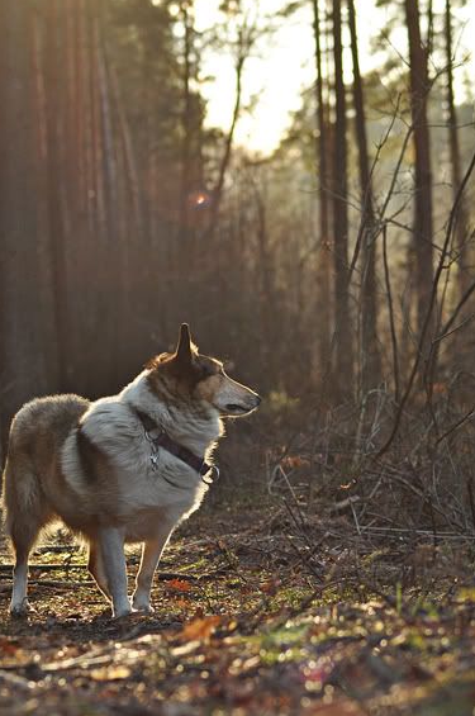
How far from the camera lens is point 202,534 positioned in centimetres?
1088

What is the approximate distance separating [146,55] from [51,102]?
1504cm

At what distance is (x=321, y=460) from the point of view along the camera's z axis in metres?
10.1

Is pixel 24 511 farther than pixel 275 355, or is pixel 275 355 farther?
pixel 275 355

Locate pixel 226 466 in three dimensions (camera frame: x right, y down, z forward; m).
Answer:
(-0.14, 1.33, 13.21)

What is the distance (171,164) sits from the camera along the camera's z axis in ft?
127

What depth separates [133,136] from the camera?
137ft

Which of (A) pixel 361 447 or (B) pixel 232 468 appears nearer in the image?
(A) pixel 361 447

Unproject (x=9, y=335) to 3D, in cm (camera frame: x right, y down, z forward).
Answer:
(-354, -35, 1674)

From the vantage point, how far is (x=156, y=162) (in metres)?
38.3

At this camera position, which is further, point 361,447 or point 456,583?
point 361,447

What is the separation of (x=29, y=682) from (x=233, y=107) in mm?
24751

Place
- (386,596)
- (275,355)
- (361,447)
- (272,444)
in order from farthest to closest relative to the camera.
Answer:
(275,355) → (272,444) → (361,447) → (386,596)

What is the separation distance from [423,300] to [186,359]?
8.12 metres

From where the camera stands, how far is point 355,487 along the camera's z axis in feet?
31.2

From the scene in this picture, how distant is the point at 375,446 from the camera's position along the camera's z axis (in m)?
9.43

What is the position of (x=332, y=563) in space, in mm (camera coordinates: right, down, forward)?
(715, 1545, 8158)

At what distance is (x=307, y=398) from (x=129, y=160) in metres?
19.9

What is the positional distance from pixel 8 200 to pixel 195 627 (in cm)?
1224

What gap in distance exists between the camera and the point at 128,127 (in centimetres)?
4069

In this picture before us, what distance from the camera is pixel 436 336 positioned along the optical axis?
8.28 m

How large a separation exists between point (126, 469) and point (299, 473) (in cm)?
378

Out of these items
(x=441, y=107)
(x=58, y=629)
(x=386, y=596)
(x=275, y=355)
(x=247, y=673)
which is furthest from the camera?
(x=441, y=107)
